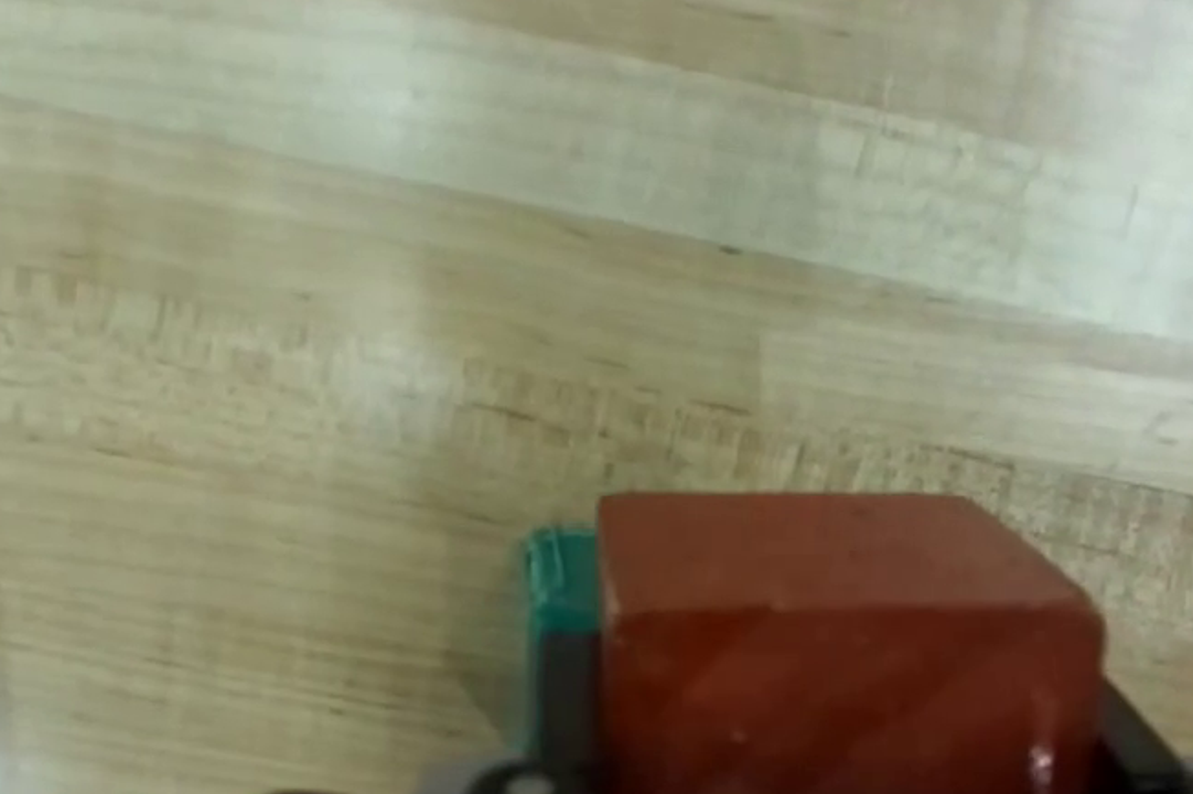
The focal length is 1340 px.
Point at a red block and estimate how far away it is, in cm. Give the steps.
Pixel: (853, 639)
Endpoints: (608, 754), (1088, 761)
Size in the image = sqrt((1088 - 608)**2 + (761 - 754)**2) = 480 px
Actual size ~ 4.9 cm
Depth = focal length * actual size / size in the image = 1340 * 4.9 / 480 = 13.7 cm
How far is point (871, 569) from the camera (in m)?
0.14
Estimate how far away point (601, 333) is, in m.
0.23
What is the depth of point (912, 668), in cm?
13.5
